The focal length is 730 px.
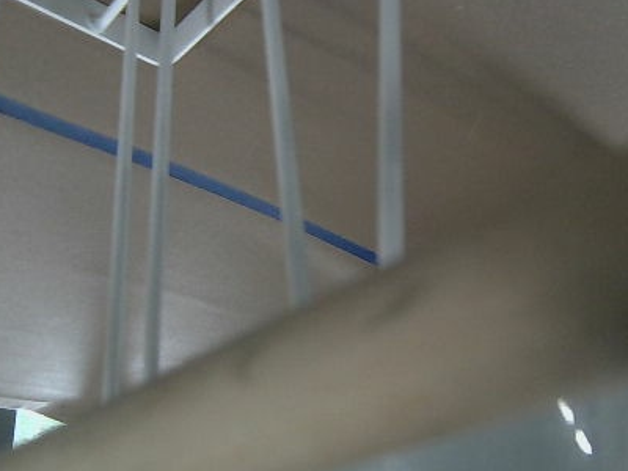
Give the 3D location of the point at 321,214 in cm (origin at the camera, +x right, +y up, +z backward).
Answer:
(0.4, 1.1, -38.0)

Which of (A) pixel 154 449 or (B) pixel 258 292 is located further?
(B) pixel 258 292

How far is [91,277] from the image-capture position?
16.96 inches

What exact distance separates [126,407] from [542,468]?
58 millimetres

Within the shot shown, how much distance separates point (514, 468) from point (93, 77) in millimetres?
231

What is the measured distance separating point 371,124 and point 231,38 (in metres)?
0.077

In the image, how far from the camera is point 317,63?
27.7 cm

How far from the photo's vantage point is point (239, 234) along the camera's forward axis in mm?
394

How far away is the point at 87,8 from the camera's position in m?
0.240

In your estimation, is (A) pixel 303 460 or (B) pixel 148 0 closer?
(A) pixel 303 460

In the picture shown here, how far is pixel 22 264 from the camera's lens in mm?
411

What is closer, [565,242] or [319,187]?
[565,242]

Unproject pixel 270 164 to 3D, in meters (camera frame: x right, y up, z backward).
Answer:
(-0.019, 0.033, -0.336)

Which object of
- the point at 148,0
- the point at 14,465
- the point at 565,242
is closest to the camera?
the point at 565,242

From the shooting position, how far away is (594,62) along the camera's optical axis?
282 millimetres

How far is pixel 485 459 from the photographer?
0.094m

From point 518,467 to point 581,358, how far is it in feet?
0.160

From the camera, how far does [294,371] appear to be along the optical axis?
0.179ft

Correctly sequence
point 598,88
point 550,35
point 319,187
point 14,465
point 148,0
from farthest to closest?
point 319,187 → point 598,88 → point 550,35 → point 148,0 → point 14,465

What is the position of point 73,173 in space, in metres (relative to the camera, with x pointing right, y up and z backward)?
(-0.106, 0.027, -0.334)

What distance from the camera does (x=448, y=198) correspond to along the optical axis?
1.215 ft

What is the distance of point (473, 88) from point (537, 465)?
0.724 ft

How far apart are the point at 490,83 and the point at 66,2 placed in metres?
0.160
